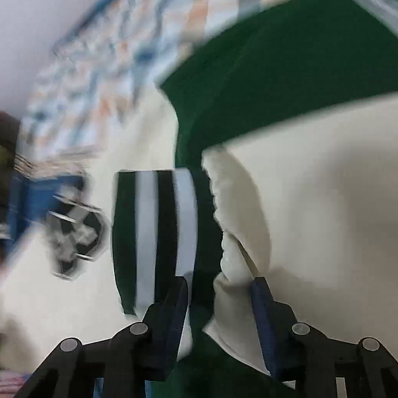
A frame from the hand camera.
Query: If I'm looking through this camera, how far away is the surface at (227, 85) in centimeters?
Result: Depth: 14.9 cm.
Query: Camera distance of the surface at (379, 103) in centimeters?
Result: About 11.2 cm.
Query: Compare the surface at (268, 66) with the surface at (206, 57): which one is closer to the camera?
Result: That's the surface at (268, 66).
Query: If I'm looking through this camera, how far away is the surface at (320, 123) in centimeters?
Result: About 13.3 cm from the camera.
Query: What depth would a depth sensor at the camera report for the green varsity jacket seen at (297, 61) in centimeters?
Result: 12.5 cm from the camera.
